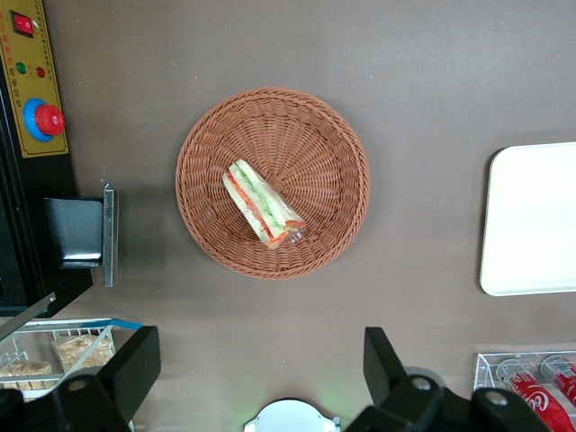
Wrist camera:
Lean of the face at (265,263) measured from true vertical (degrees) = 33°
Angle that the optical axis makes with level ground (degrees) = 74°
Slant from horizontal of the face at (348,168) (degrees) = 59°
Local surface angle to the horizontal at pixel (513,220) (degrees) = 1°
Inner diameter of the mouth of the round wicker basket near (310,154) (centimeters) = 27.5cm
